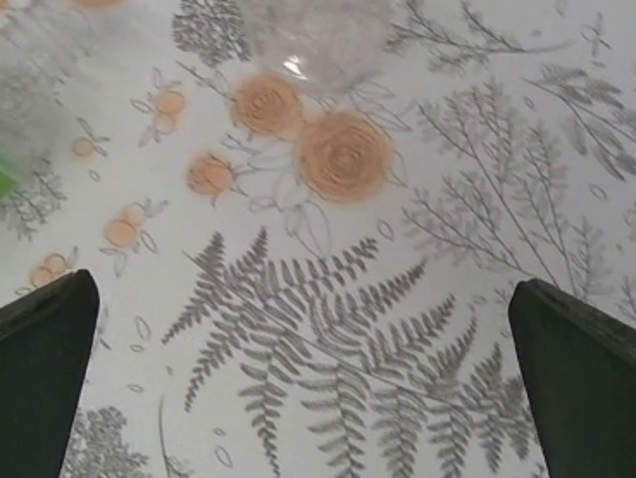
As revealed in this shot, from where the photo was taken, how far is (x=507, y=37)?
0.30 meters

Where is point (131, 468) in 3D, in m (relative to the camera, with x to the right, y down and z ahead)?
(-0.072, 0.088, 0.264)

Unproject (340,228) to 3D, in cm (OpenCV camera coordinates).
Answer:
(0.9, -0.5, 28.1)

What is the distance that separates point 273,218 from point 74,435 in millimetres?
116

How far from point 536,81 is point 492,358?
0.12 m

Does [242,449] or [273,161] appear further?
[273,161]

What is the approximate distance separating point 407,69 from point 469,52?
29 mm

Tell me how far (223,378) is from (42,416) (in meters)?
0.15

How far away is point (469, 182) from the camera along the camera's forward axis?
28.4 centimetres

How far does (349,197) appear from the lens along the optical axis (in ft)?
0.93

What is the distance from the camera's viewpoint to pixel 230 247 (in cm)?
28.1

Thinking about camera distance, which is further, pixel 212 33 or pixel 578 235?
pixel 212 33

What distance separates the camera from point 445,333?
0.27 meters

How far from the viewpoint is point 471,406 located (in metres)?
0.27

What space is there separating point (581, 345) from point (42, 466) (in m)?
0.10

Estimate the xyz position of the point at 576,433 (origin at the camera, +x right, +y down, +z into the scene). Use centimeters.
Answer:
(4.3, 3.3, 11.6)

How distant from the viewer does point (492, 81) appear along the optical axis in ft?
0.96

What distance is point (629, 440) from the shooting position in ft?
0.32

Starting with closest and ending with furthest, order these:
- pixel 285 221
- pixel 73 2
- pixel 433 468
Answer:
pixel 433 468, pixel 285 221, pixel 73 2

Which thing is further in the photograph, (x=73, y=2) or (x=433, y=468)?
(x=73, y=2)

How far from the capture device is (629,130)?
287 mm

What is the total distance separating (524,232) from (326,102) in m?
0.10

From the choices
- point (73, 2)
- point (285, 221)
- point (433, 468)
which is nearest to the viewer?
point (433, 468)
